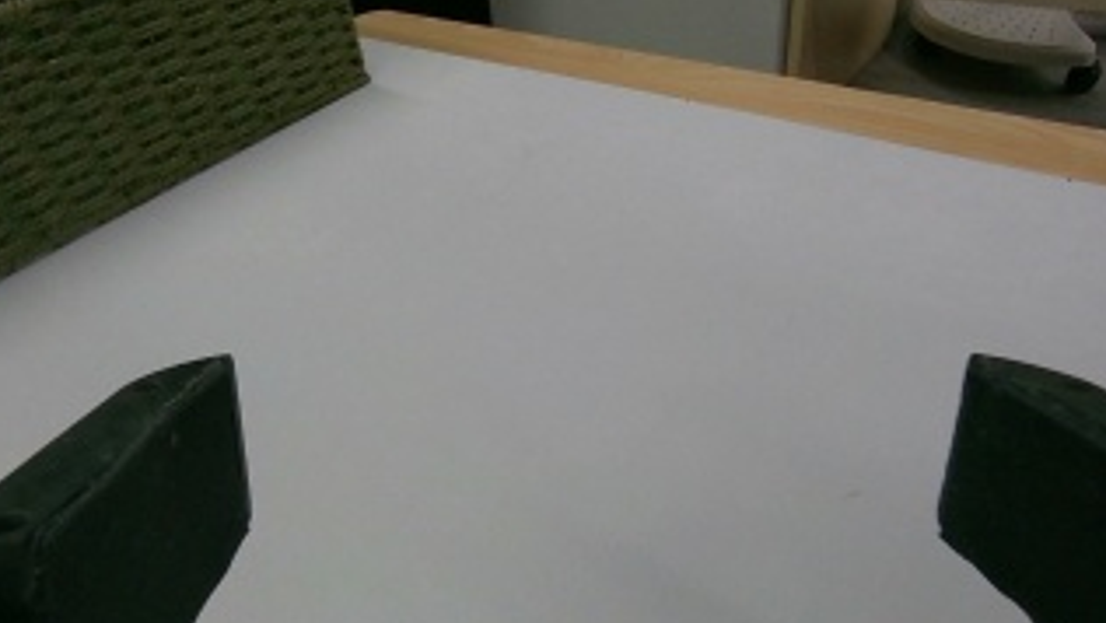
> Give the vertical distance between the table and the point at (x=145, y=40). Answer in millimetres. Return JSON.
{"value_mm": 81}
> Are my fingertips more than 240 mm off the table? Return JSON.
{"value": false}
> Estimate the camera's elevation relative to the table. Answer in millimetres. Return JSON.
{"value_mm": 206}
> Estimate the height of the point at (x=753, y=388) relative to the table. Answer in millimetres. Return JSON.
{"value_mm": 0}
